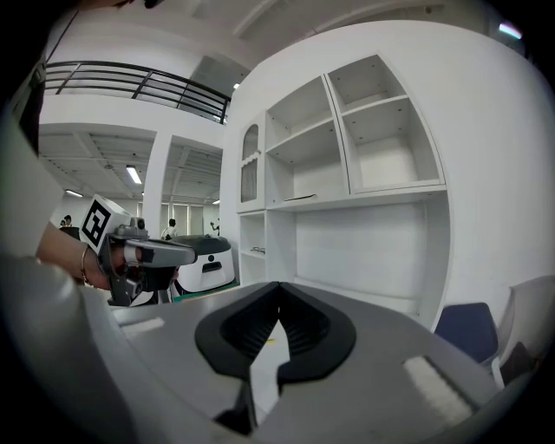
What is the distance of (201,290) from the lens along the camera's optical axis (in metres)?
0.85

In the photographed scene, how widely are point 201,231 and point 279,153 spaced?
583.6 centimetres

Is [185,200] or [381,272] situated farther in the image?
[185,200]

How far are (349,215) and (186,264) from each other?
0.67 m

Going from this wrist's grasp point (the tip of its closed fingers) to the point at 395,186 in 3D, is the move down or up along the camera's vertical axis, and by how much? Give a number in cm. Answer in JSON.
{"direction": "up", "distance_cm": 14.7}

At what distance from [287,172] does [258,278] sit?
0.79m

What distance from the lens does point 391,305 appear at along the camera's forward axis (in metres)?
0.42

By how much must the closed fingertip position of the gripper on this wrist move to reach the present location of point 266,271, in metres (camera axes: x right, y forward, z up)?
(-0.067, 0.546, -0.222)

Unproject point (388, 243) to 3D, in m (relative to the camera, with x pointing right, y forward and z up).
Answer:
(0.483, 0.483, -0.108)

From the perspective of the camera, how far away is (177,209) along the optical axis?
15.358 ft

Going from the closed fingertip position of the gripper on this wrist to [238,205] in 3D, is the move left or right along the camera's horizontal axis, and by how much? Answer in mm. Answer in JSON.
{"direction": "left", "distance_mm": 266}

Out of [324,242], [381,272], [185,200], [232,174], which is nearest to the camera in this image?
[381,272]

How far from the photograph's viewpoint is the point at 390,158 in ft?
1.52

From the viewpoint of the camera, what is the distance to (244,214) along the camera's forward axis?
2.622ft

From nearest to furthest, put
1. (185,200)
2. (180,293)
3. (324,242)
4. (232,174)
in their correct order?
(324,242)
(180,293)
(232,174)
(185,200)

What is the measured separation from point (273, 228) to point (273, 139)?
0.54 m

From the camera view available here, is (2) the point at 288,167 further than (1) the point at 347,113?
Yes

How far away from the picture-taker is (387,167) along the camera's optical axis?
1.567ft

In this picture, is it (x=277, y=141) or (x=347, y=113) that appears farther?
(x=277, y=141)

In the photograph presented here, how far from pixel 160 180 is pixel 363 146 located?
1981 millimetres

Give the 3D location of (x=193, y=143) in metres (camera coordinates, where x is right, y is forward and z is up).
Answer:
(-1.275, 1.552, 1.108)

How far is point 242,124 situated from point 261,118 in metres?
0.98

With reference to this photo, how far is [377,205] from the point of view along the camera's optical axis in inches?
20.26

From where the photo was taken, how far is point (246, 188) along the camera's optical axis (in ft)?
2.57

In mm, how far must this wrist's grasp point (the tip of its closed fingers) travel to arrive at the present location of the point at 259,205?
594

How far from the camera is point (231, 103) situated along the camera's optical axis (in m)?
1.81

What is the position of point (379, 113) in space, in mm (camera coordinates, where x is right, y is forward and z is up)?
(363, 333, 391)
